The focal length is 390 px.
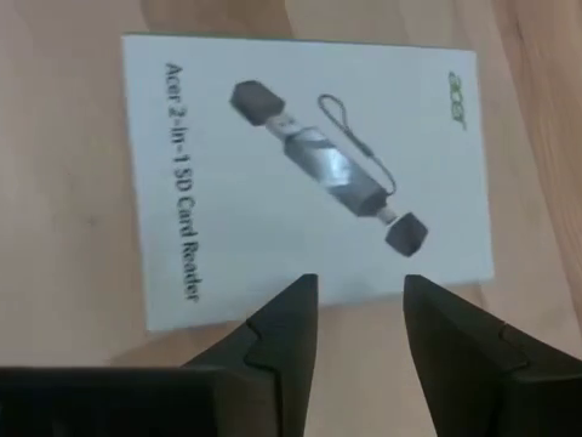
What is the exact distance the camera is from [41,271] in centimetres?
11.3

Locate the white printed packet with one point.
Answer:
[298,170]

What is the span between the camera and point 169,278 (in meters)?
0.120

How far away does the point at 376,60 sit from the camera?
0.438ft

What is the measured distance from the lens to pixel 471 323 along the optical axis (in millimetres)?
72

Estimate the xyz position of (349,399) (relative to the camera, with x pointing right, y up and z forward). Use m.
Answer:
(0.020, -0.062, 0.133)

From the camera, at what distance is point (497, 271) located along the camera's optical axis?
0.147 m

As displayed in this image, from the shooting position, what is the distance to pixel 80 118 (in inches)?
4.53

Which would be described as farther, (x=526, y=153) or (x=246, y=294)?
(x=526, y=153)

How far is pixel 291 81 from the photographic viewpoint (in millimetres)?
127

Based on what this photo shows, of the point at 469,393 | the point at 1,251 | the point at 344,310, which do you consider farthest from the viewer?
the point at 344,310

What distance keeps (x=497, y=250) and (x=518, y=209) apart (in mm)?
19

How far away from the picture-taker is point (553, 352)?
0.198ft

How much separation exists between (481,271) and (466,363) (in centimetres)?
8.6

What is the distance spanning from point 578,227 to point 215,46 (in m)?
0.160

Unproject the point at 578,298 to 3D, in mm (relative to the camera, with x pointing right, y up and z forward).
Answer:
(123, -34, 157)

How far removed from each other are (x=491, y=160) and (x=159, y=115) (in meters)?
0.120

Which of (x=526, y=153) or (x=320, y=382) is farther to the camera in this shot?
(x=526, y=153)
